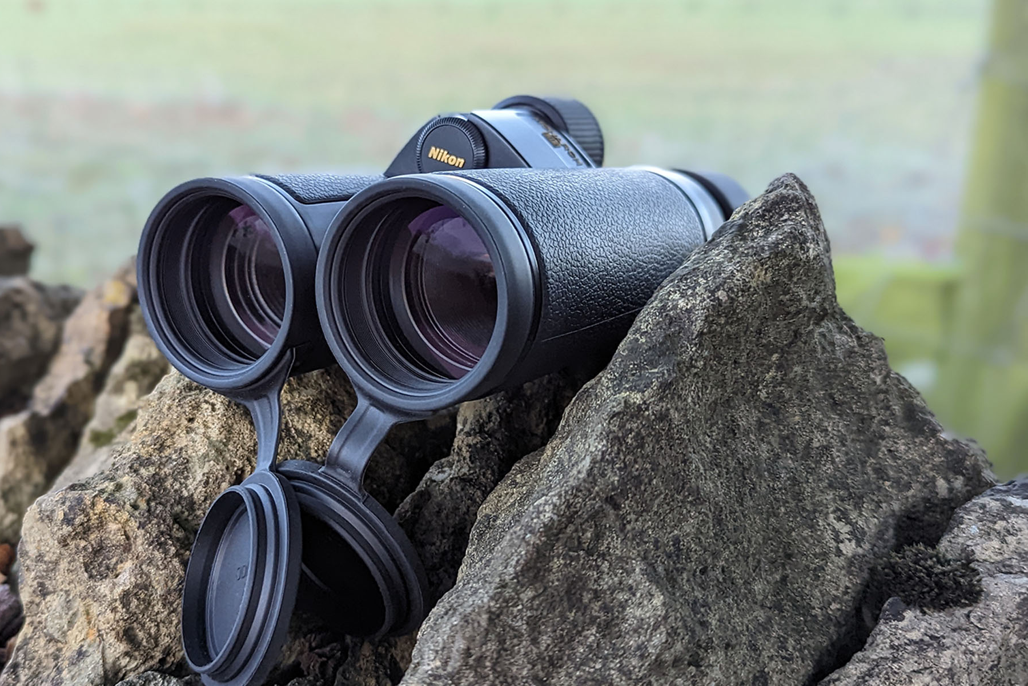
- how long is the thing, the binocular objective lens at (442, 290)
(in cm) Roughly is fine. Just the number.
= 4
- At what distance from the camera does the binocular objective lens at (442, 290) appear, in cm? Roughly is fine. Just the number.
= 27
